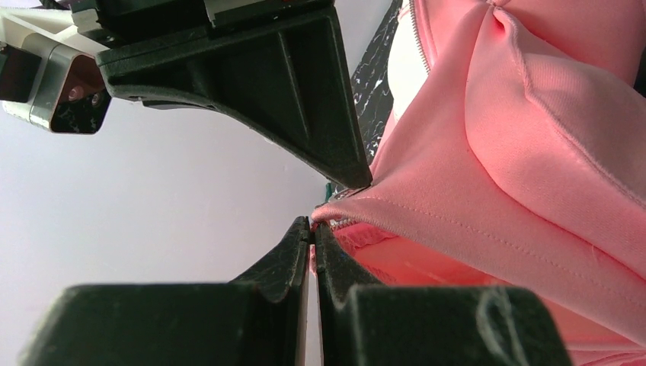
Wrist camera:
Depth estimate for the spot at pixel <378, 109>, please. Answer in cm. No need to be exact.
roughly 64 centimeters
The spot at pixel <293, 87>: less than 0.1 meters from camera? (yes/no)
no
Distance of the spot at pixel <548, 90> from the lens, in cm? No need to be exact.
roughly 13 centimeters
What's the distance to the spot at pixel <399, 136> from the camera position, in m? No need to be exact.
roughly 0.17 meters
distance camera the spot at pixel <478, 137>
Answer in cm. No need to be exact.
roughly 15 centimeters
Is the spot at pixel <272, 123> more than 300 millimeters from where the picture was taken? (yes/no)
no
